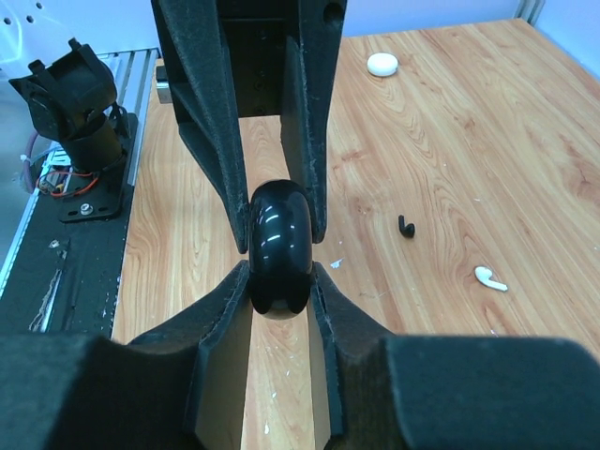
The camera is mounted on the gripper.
**Which is the closer of the two, point column 321, row 214 or point column 562, row 201?**
point column 321, row 214

**Quick one: point column 540, row 204 nearer the lens than point column 140, row 62? Yes or no?**
yes

**distance camera point column 498, row 29**
26.9 inches

